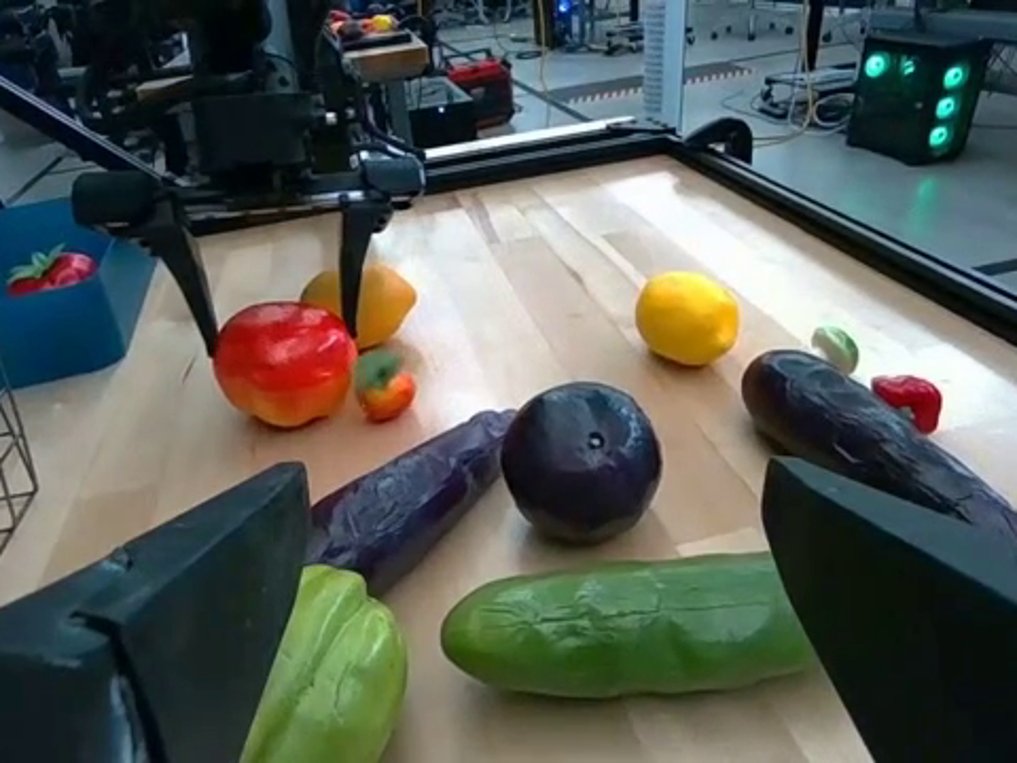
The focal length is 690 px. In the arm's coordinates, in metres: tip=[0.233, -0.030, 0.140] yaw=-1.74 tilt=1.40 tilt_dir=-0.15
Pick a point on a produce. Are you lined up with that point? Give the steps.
Produce: pixel (579, 448)
Spot straight below the gripper: below the picture
Offset right in the picture ≈ 0.027 m
Offset up in the picture ≈ 0.144 m
Picture right, in the arm's axes = (cos(yaw), sin(yaw)) = (cos(-1.74), sin(-1.74)) = (-0.168, -0.986)
Picture up, in the arm's axes = (-sin(yaw), cos(yaw)) = (0.986, -0.168)
Move = offset right * picture right + offset up * picture up = 0.027 * (-0.168, -0.986) + 0.144 * (0.986, -0.168) = (0.137, -0.051) m
Target = tip + move = (0.233, -0.030) + (0.137, -0.051) = (0.370, -0.081) m
Distance to move = sqrt(0.137^2 + (-0.051)^2) = 0.146 m
Lined up (within 0.02 m)? 0.146 >= 0.02, so no
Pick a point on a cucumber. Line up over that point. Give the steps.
Cucumber: pixel (679, 626)
Spot straight below the gripper: below the picture
Offset right in the picture ≈ 0.048 m
Offset up in the picture ≈ 0.065 m
Picture right, in the arm's axes = (cos(yaw), sin(yaw)) = (cos(-1.74), sin(-1.74)) = (-0.168, -0.986)
Picture up, in the arm's axes = (-sin(yaw), cos(yaw)) = (0.986, -0.168)
Move = offset right * picture right + offset up * picture up = 0.048 * (-0.168, -0.986) + 0.065 * (0.986, -0.168) = (0.056, -0.058) m
Target = tip + move = (0.233, -0.030) + (0.056, -0.058) = (0.289, -0.088) m
Distance to move = sqrt(0.056^2 + (-0.058)^2) = 0.081 m
Already lined up (within 0.02 m)? 0.081 >= 0.02, so no
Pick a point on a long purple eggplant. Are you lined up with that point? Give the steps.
Long purple eggplant: pixel (386, 516)
Spot straight below the gripper: below the picture
Offset right in the picture ≈ -0.056 m
Offset up in the picture ≈ 0.136 m
Picture right, in the arm's axes = (cos(yaw), sin(yaw)) = (cos(-1.74), sin(-1.74)) = (-0.168, -0.986)
Picture up, in the arm's axes = (-sin(yaw), cos(yaw)) = (0.986, -0.168)
Move = offset right * picture right + offset up * picture up = -0.056 * (-0.168, -0.986) + 0.136 * (0.986, -0.168) = (0.144, 0.032) m
Target = tip + move = (0.233, -0.030) + (0.144, 0.032) = (0.377, 0.002) m
Distance to move = sqrt(0.144^2 + 0.032^2) = 0.148 m
Lined up (within 0.02 m)? 0.148 >= 0.02, so no
